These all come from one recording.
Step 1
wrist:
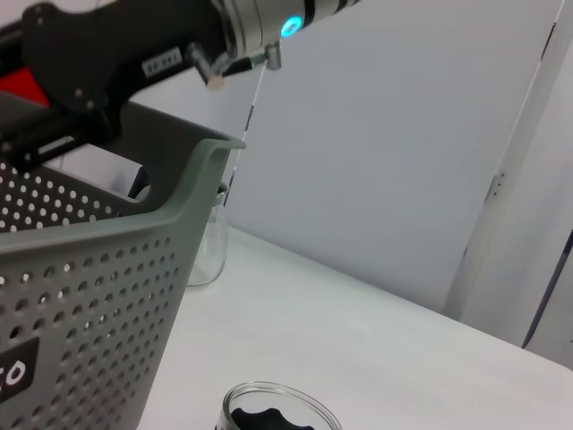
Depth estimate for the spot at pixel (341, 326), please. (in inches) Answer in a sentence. It's about 24.6 inches away.
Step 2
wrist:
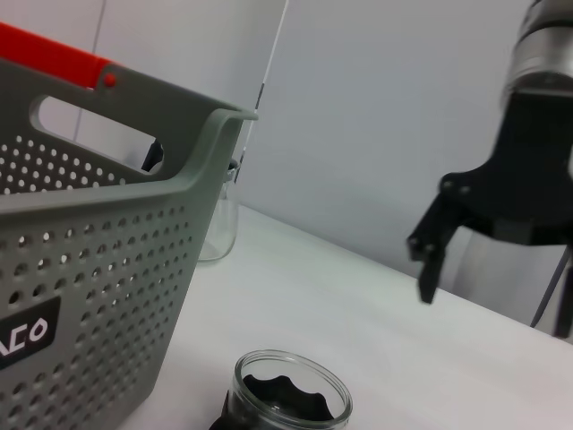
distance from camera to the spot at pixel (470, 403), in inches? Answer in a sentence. That's 19.0 inches.
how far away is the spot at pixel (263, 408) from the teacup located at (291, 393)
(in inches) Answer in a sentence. I get 2.4 inches.
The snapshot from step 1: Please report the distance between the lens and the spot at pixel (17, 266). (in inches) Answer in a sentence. It's 6.9 inches away.
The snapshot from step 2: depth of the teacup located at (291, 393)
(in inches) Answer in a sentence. It's 14.1 inches away.
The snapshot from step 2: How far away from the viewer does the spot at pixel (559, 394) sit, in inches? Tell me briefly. About 22.2 inches from the camera.
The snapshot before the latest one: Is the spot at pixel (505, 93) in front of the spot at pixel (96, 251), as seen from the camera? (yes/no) no
